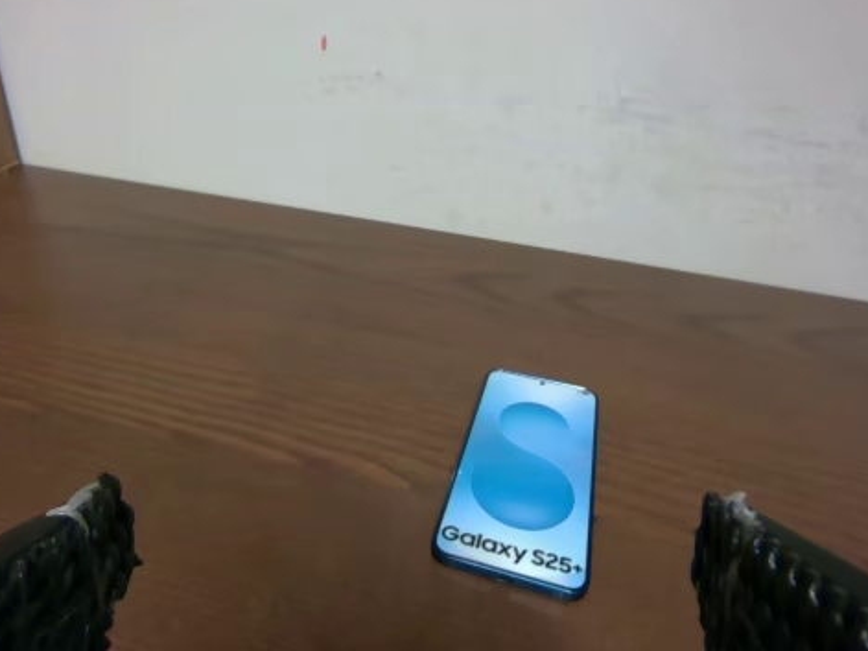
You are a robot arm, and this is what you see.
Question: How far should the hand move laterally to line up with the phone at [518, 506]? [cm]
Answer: Right by 5.1 centimeters

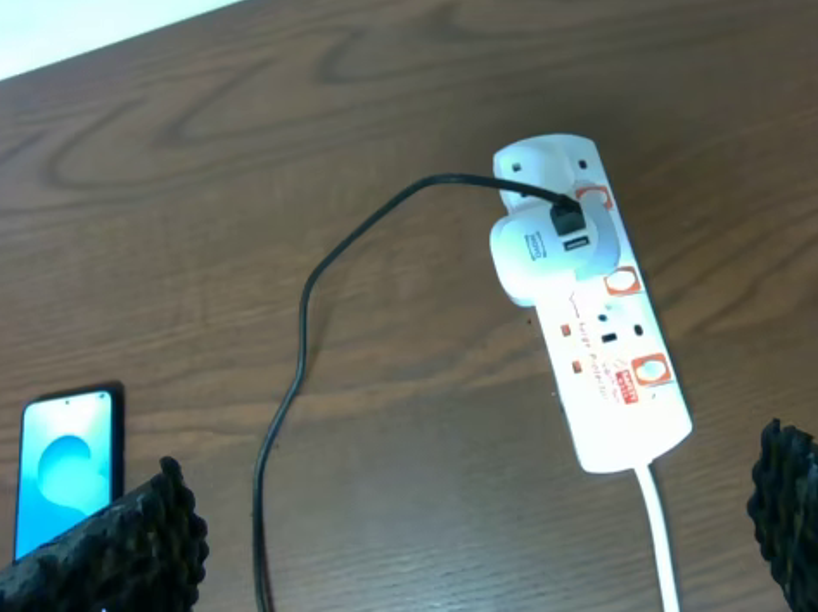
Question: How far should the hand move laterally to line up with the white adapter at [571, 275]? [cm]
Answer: Right by 6.0 centimeters

